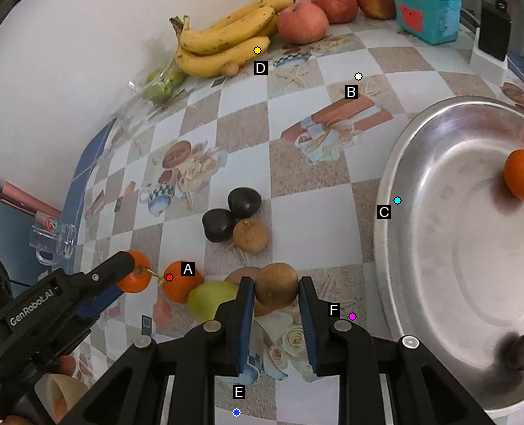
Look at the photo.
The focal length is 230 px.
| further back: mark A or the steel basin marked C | Mark A. |
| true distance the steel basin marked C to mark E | 20.3 cm. |
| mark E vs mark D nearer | Mark E. |
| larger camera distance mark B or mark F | Mark B. |
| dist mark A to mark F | 14.3 cm. |
